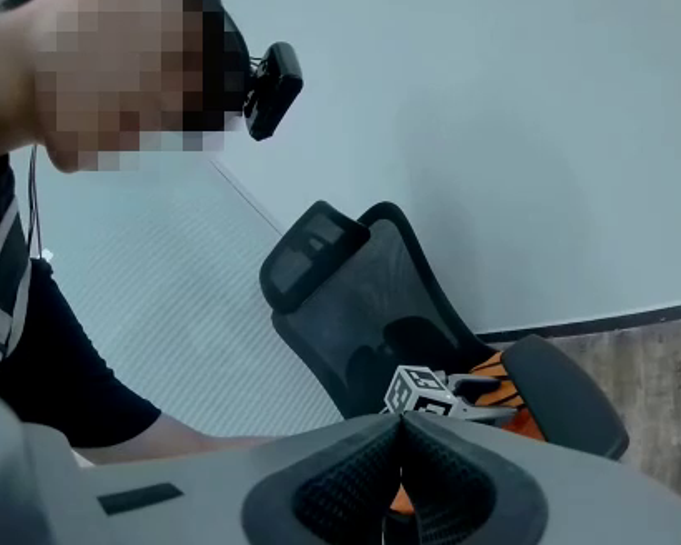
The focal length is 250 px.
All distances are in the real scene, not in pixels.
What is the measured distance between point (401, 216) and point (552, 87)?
479 millimetres

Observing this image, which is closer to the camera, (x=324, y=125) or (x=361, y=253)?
(x=361, y=253)

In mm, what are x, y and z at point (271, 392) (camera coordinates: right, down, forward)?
(-232, 378, 770)

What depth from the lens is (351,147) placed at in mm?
816

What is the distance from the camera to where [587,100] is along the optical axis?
0.317m

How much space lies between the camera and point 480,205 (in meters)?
0.672

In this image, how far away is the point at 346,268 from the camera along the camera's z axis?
67.4cm

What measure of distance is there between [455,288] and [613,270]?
59.7 cm

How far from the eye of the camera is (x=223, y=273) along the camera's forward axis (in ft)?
2.682

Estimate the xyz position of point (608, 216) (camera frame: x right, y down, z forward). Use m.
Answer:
(0.693, -0.165, 0.421)

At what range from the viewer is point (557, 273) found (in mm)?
625

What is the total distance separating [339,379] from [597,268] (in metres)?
0.868

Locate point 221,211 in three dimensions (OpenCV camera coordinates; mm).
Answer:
(-416, -208, 866)

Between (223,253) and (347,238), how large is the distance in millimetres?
451

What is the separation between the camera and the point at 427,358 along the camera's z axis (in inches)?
22.43

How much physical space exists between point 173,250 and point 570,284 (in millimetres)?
1301

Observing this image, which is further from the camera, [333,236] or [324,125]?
[324,125]

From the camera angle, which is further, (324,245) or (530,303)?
(530,303)

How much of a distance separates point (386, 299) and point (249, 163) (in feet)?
2.401

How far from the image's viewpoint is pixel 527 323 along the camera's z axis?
82.4 centimetres

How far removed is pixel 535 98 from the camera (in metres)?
0.397
